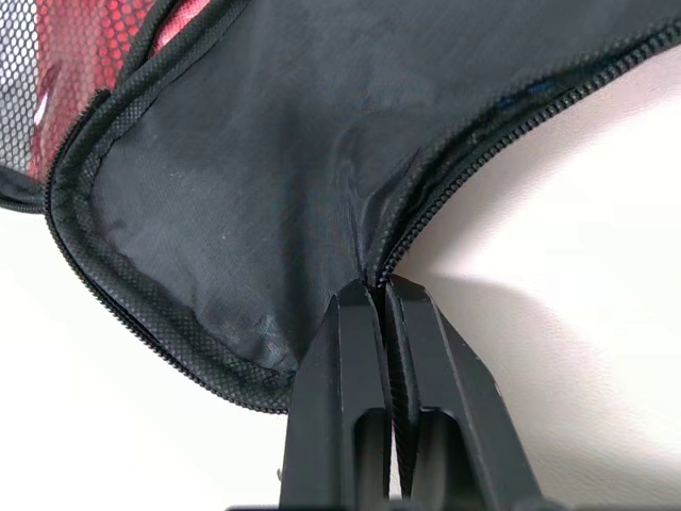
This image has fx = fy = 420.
What's the camera depth reading for the surface at (388, 195)?
=> 9.4 centimeters
How much deeper does the surface at (192, 142) sit in the image than the surface at (538, 221)?
=> 3.0 centimeters
What's the camera's distance to the surface at (335, 261)?
=> 10.3 centimeters
What's the distance to the surface at (417, 65) from the camera position?
=> 10.1 centimeters
Find the distance between the surface at (450, 261) and the camera.
=> 10.5 centimeters
Along the viewing direction, how far away is the surface at (541, 334)?
=> 9.3 centimeters
Tell me the distance between the surface at (450, 261) and the surface at (417, 65).
=> 4.8 centimeters
